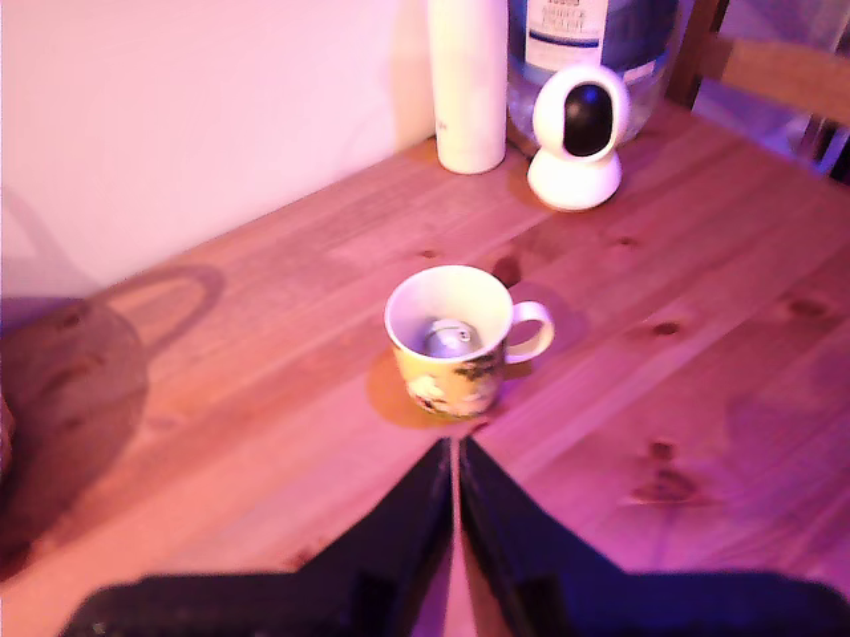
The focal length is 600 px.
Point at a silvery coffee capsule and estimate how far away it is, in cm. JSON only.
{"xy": [450, 339], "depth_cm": 42.1}
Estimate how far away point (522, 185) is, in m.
0.581
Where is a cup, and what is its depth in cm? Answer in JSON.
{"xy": [452, 388], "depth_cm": 37.9}
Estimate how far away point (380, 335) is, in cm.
47.1
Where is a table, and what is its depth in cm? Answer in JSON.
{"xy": [267, 439], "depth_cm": 41.6}
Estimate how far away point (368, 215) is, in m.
0.569
